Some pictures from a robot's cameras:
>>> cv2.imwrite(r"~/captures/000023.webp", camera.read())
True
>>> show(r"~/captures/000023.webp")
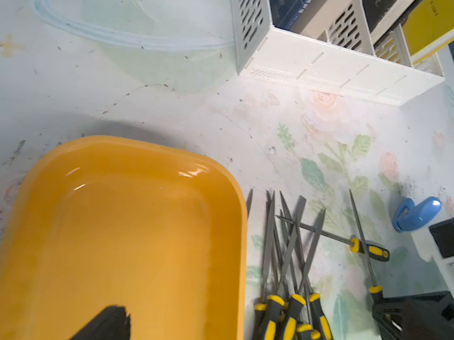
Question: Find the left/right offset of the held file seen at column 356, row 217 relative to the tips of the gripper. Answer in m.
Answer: 0.131 m right.

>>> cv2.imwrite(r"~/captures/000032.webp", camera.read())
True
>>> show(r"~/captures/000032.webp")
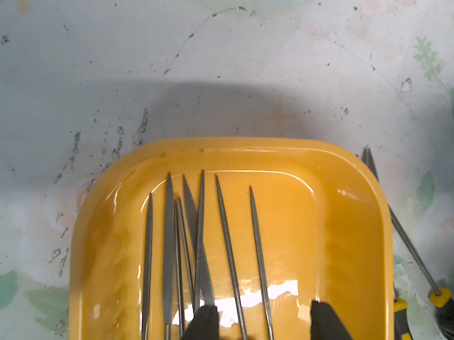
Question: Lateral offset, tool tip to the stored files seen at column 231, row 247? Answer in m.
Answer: 0.023 m left.

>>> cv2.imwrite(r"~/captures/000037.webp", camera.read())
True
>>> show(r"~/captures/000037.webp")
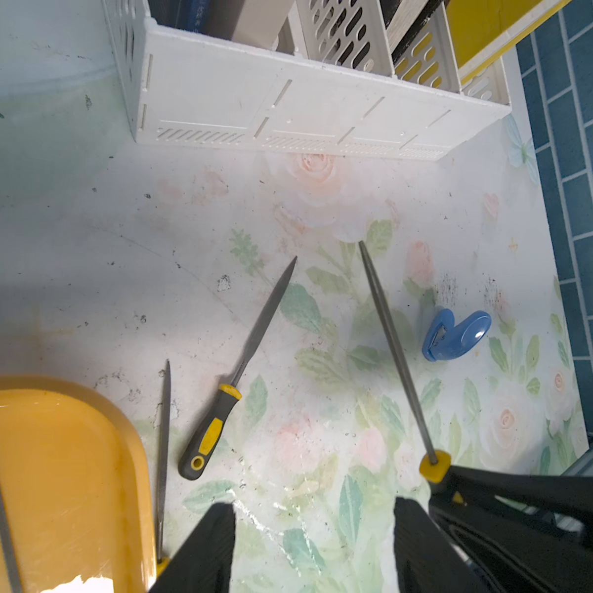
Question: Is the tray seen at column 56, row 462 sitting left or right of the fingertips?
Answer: Left.

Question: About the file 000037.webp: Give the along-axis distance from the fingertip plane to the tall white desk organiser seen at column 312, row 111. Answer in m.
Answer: 0.219 m.

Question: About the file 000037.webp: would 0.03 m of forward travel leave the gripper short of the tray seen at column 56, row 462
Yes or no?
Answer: Yes.

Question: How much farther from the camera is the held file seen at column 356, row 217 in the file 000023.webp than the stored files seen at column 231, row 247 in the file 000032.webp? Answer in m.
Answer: 0.202 m.

